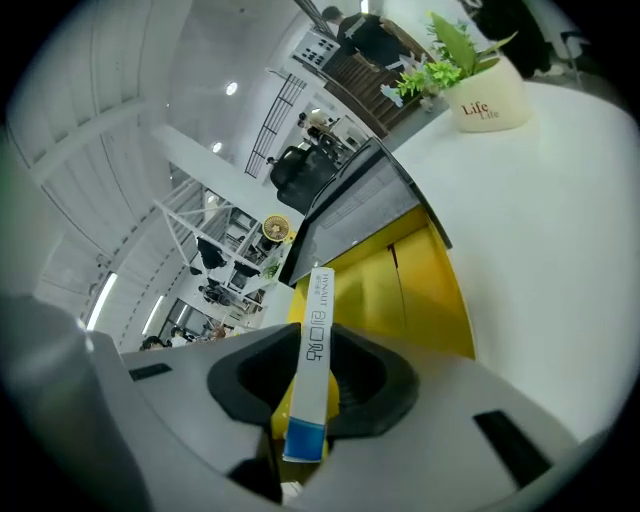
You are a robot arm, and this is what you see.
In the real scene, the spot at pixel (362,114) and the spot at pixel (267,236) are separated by 109 inches, point to point.
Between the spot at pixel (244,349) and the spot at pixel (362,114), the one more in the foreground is the spot at pixel (244,349).
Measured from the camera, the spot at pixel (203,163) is 45 inches away.
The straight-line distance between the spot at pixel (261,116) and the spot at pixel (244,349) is 309 inches.
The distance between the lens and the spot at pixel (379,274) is 6 inches.
